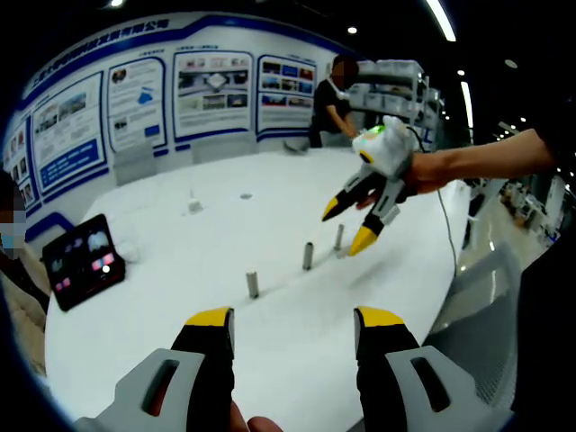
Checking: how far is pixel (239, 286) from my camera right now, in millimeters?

302 mm

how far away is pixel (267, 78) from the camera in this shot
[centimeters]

190.6 cm

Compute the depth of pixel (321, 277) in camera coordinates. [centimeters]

32.9 cm

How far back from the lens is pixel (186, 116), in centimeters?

161.5 cm

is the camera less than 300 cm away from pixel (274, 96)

yes

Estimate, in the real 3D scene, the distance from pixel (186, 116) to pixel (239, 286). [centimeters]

207.7 cm

